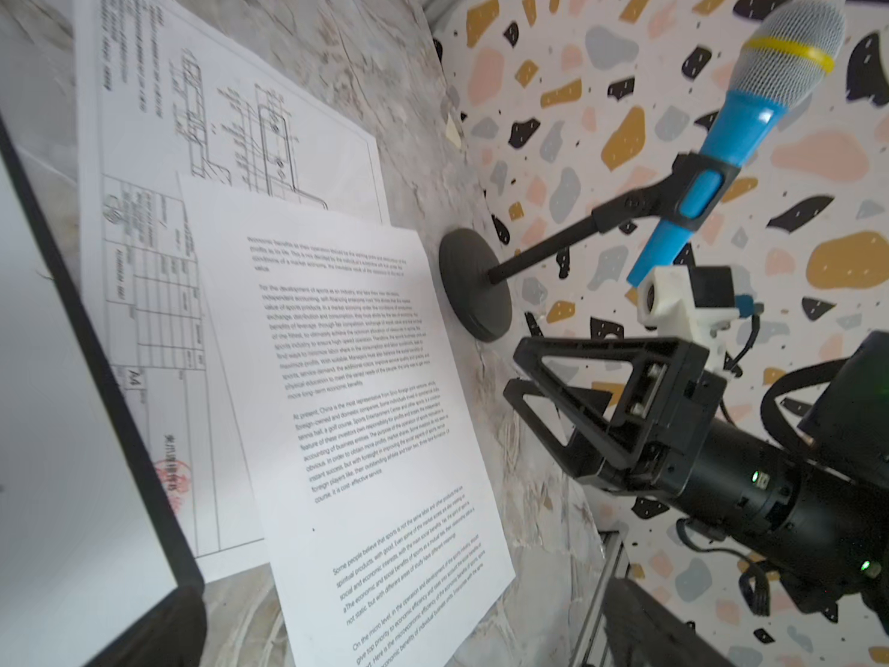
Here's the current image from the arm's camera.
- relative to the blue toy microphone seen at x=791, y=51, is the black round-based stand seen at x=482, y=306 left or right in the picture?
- Left
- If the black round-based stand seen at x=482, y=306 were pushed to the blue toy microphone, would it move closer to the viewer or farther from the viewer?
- Closer
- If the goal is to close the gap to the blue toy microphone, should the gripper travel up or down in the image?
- Up
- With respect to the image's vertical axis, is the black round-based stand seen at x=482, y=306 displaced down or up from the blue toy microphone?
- Down
